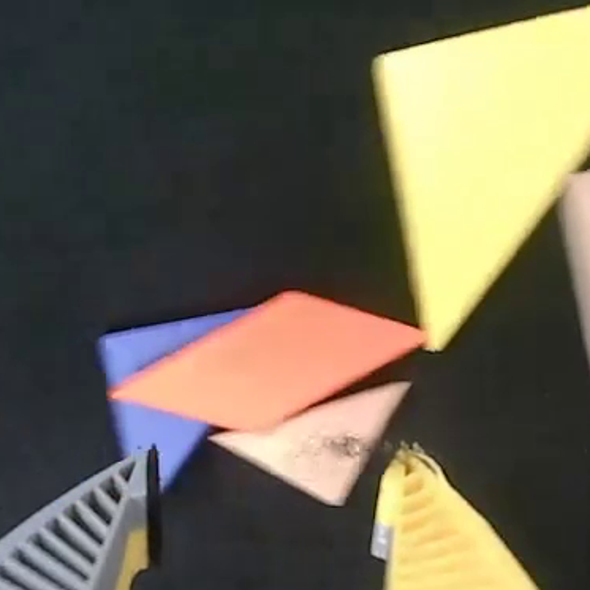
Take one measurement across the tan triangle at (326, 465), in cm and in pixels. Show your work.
Actual size ≈ 2.4 cm
Edge pixels: (309, 409), (338, 505)
Size in the image = √((338 - 309)² + (505 - 409)²) = 100 px
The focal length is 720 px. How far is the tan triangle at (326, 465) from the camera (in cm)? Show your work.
Distance = focal length · actual size / size in the image = 720 · 2.4 / 100 = 17.3 cm
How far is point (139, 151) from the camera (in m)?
0.181
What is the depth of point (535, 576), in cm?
17.6
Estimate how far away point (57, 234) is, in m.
0.186
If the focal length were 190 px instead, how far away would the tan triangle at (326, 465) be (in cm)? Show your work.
Distance = focal length · actual size / size in the image = 190 · 2.4 / 100 = 4.6 cm
